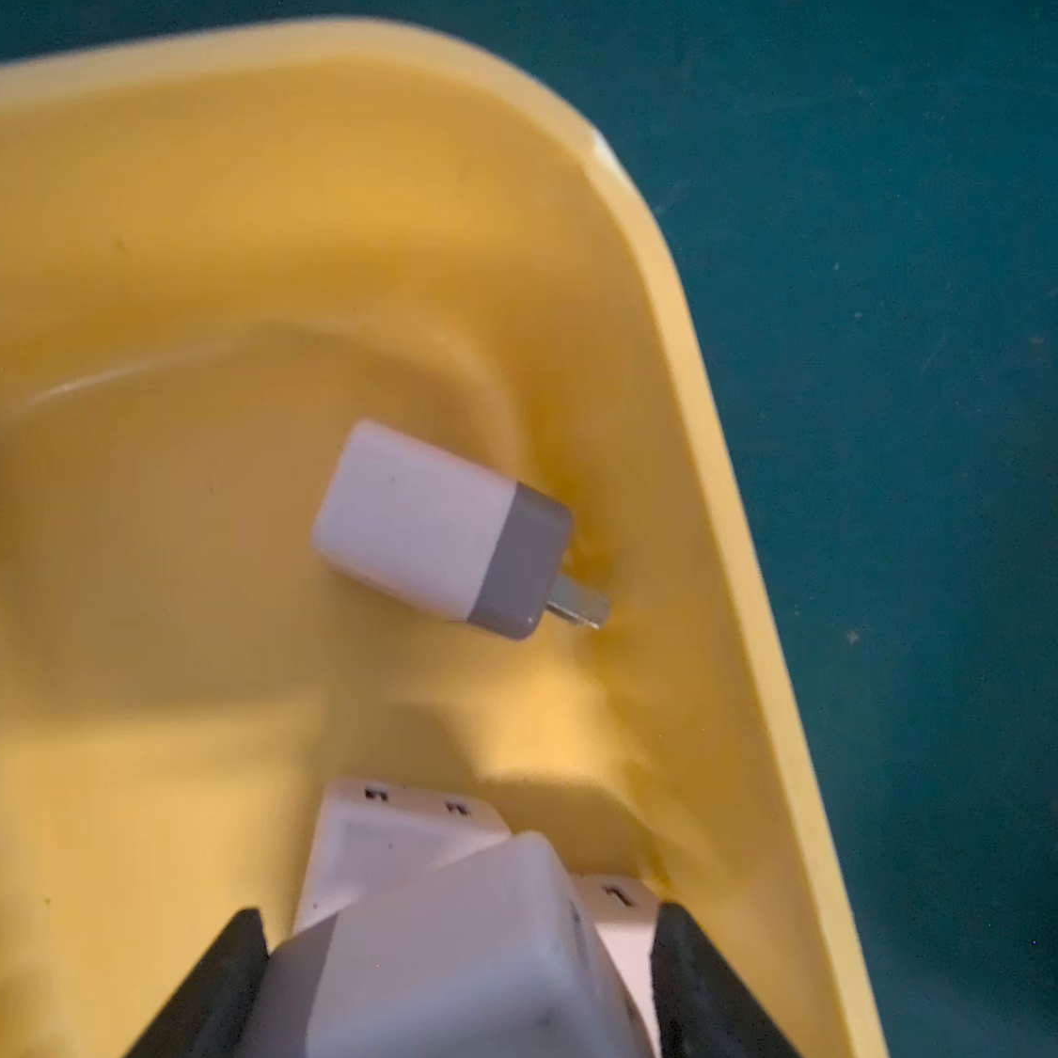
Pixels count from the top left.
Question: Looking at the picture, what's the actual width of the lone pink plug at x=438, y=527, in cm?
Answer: 2.8cm

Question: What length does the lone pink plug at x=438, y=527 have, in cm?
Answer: 6.5cm

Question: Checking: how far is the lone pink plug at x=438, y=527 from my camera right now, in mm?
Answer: 122mm

